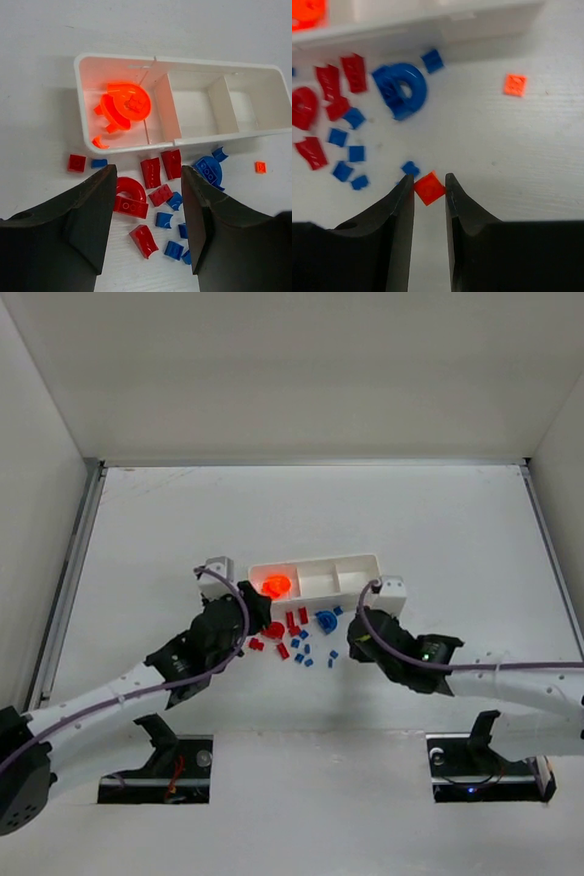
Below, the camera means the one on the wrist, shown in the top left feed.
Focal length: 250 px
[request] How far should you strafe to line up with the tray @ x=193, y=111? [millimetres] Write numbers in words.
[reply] Fifty millimetres right.
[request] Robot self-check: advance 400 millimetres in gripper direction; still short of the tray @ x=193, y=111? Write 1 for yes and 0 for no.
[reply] 0
